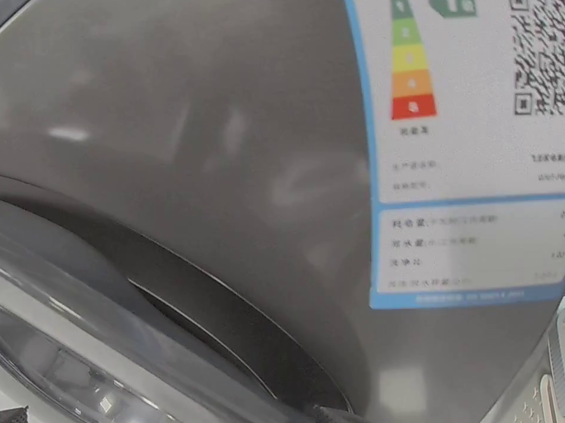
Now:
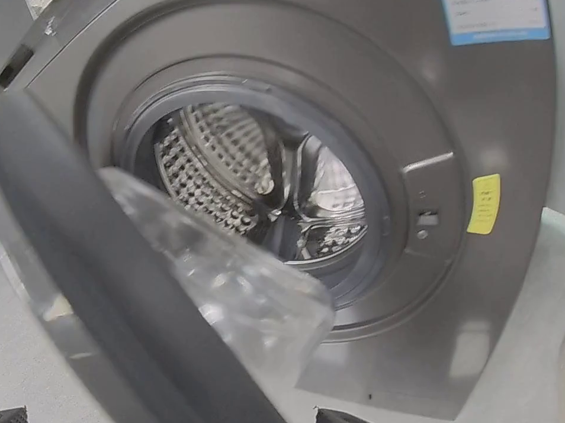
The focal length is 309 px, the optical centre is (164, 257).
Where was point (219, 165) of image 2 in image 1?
hidden
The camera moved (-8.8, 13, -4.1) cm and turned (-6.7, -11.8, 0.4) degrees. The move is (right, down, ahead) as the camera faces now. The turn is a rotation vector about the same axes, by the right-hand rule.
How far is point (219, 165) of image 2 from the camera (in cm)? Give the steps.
In image 1: hidden, so can't triangulate
Estimated depth: about 65.9 cm
